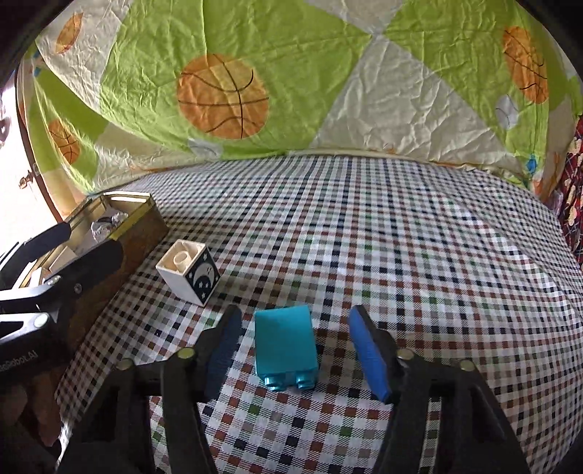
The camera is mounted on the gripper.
Query: Which object lies further away from the lens, pixel (281, 227) or the teal block seen at (285, 348)?
Result: pixel (281, 227)
Query: Depth estimate for pixel (236, 96), please. Give it in mm.
Result: 272 millimeters
Query: Kindly provide the distance between the teal block seen at (285, 348) and pixel (438, 409). Give it in mm.
Result: 104 millimeters
